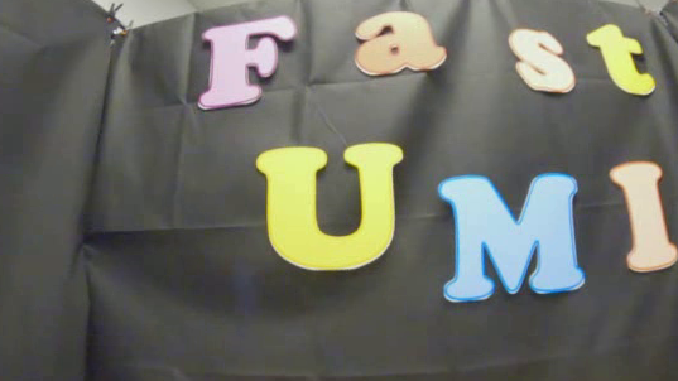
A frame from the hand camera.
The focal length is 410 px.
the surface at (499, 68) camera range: 104.7 centimetres.
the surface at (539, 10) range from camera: 110.4 centimetres.
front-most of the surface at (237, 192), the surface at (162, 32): The surface at (237, 192).
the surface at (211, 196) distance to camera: 101.8 centimetres.
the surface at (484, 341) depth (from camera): 83.1 centimetres.
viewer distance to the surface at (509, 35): 108.0 centimetres.
